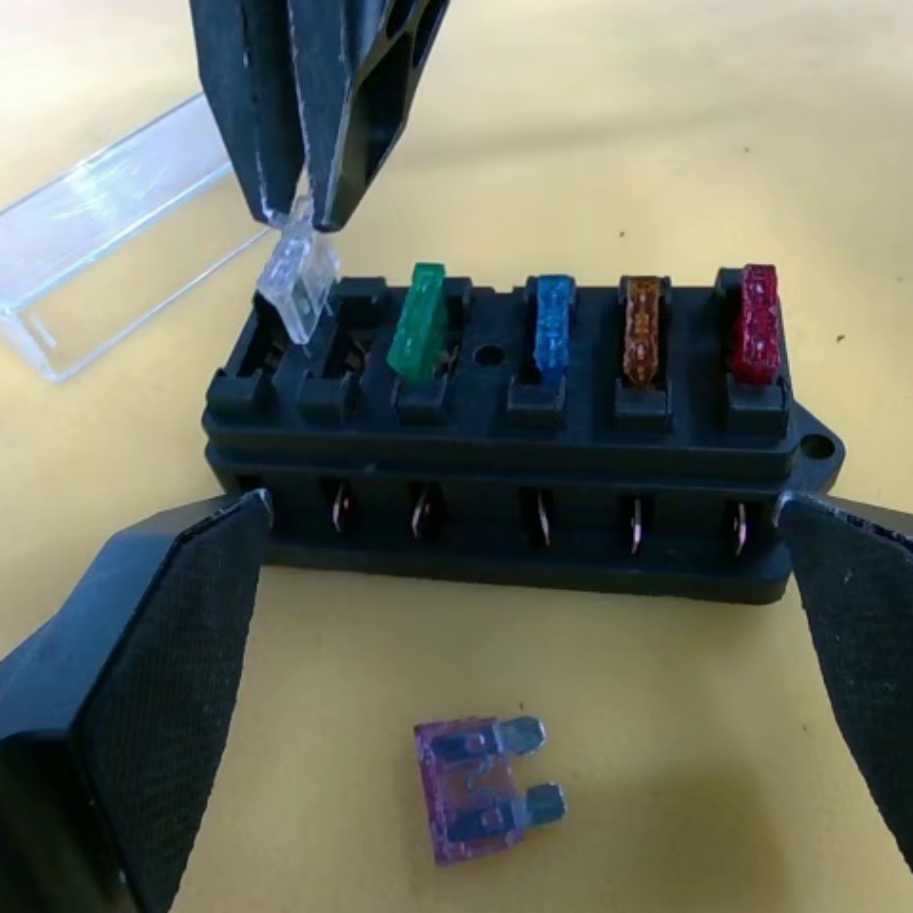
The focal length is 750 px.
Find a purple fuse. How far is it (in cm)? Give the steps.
Position in the image: (485, 784)
Opposite edges: (481, 719), (504, 848)
Apparent size = √((504 − 481)² + (848 − 719)²) = 131 px
Actual size ≈ 1.7 cm
Depth = focal length × actual size ÷ apparent size = 750 × 1.7 ÷ 131 = 9.7 cm
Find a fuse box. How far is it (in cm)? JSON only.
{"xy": [505, 459], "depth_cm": 11.3}
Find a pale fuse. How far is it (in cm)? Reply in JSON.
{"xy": [297, 286], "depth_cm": 10.5}
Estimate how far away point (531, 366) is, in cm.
11.7
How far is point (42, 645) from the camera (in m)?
0.063
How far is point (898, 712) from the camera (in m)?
0.074
